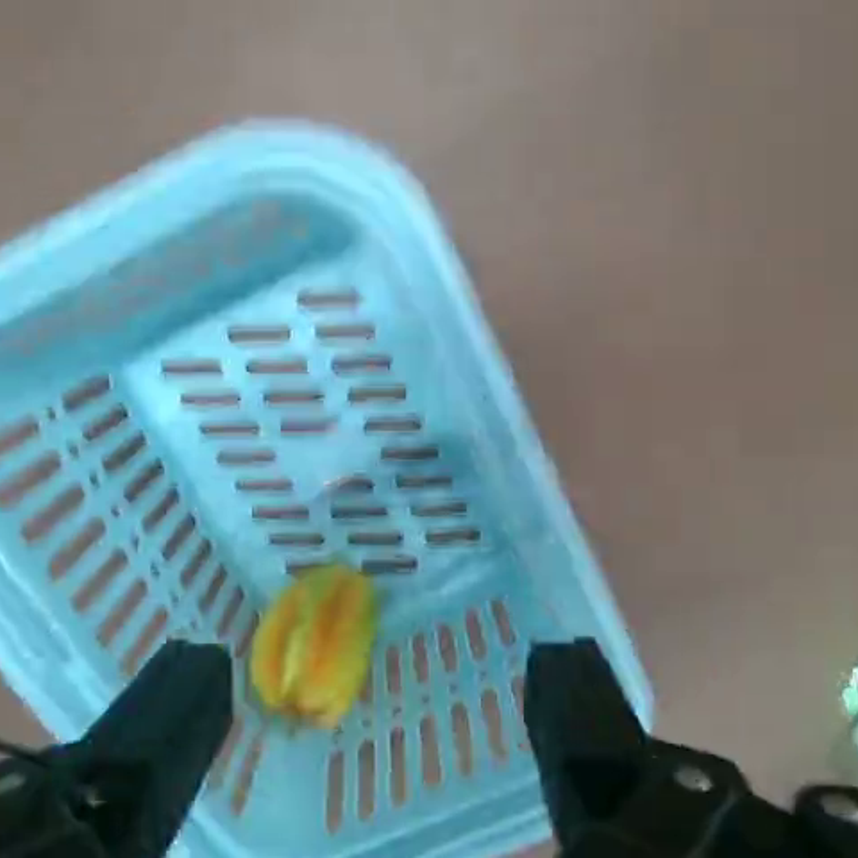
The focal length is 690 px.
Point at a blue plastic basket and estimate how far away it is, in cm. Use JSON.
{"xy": [281, 143], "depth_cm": 21.9}
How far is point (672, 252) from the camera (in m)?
0.414
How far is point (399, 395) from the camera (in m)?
0.430
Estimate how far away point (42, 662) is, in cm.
28.4
